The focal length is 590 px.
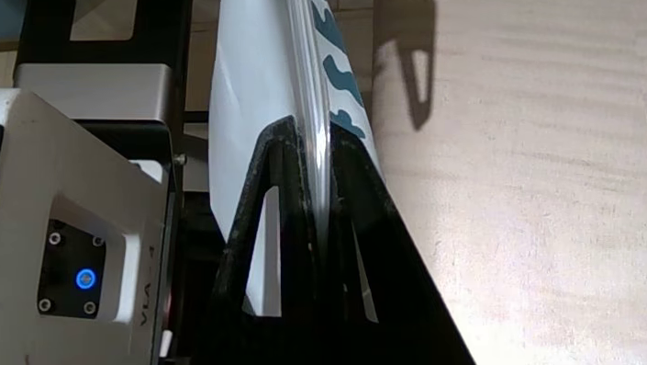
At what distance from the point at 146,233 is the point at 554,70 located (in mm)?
287

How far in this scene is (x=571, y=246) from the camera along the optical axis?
0.957 feet

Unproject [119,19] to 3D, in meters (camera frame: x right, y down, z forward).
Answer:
(-0.182, -0.146, 0.507)

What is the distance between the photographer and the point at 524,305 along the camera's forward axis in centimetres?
28.7

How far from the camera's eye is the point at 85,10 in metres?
0.514

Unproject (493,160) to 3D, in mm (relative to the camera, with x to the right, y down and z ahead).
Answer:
(83, -12, 306)

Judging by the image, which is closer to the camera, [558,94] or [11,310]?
[11,310]

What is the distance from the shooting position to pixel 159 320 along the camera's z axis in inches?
17.80

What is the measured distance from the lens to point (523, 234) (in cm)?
29.5

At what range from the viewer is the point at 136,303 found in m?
0.411

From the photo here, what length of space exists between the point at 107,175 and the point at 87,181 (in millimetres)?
29

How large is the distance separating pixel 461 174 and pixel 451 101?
0.039 metres

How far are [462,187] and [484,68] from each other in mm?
65

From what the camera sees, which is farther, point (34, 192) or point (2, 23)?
point (2, 23)

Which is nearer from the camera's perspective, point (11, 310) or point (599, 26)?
point (11, 310)

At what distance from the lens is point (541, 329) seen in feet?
0.930

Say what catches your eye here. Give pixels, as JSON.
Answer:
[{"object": "bag", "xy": [254, 9]}]

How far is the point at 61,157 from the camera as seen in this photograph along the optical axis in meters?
0.283
